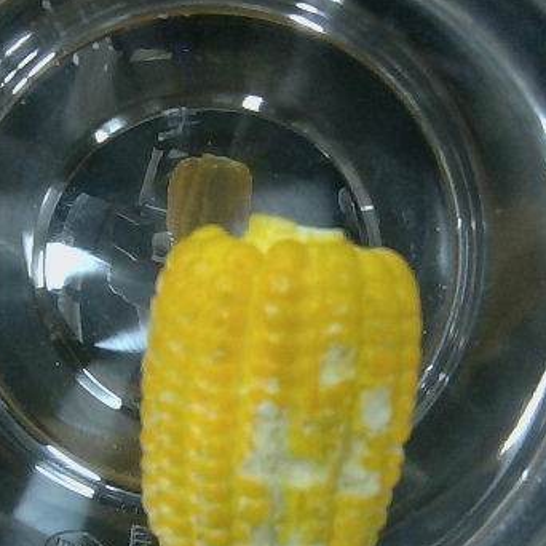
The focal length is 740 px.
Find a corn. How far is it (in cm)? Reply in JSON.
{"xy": [281, 366], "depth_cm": 12.4}
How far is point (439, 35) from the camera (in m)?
0.20
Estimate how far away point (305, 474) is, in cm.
13.1
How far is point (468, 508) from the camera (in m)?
0.23
